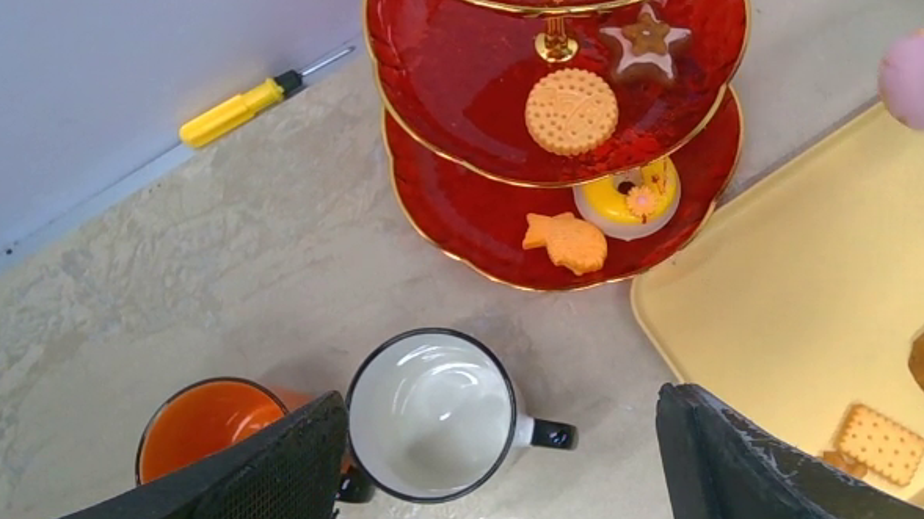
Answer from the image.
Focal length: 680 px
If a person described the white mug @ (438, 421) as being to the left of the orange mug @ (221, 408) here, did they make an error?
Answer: yes
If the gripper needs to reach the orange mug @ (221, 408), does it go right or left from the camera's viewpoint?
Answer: left
